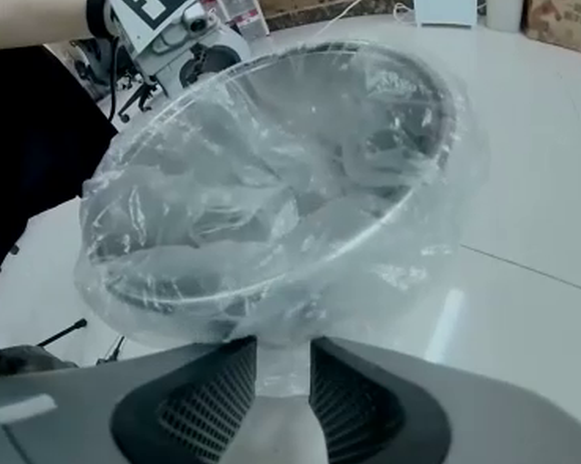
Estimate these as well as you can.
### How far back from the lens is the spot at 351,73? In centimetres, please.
roughly 16.9 centimetres

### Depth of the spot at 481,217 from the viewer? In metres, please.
roughly 0.339 metres

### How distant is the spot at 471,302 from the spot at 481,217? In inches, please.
roughly 5.9 inches

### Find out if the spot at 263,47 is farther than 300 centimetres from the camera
no

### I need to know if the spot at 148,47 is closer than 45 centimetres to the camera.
yes

